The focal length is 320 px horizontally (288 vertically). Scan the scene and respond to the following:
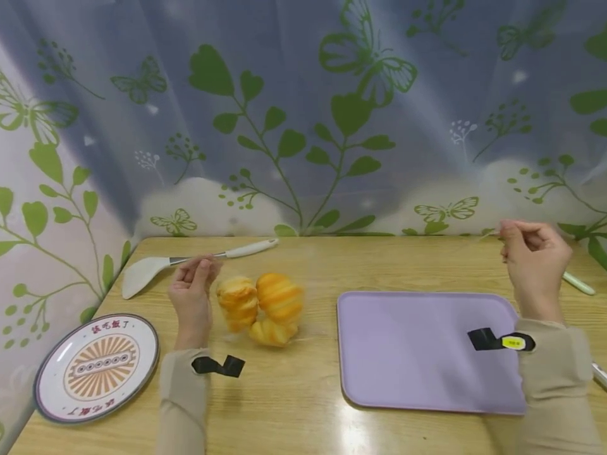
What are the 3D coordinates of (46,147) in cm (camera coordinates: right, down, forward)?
(-44.6, -15.5, 52.0)

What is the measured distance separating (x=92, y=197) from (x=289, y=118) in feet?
1.43

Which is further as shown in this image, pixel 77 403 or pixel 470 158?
pixel 470 158

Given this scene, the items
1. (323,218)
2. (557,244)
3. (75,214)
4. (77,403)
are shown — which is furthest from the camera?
(323,218)

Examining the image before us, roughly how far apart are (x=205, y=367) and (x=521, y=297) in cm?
39.4

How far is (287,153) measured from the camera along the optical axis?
0.59 metres

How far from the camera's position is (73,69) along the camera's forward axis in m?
0.50

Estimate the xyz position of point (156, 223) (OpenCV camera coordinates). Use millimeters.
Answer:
(-361, -11, 754)

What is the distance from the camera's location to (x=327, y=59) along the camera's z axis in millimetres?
449

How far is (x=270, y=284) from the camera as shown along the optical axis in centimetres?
48.5

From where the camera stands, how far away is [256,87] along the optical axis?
49.6 cm

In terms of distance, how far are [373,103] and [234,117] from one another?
234mm

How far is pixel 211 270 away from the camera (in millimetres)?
455

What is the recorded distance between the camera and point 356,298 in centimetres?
60.8

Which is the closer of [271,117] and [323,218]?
[271,117]

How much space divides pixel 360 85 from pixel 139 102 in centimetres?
37.0

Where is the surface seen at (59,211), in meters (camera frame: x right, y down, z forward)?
(-0.428, -0.032, 0.526)

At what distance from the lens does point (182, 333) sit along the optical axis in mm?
426

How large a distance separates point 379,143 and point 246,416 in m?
0.52

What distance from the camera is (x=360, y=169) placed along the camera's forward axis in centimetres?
60.5

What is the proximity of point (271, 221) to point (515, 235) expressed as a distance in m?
0.47

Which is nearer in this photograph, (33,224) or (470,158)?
(33,224)

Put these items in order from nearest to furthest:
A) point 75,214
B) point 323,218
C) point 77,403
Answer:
point 77,403, point 75,214, point 323,218
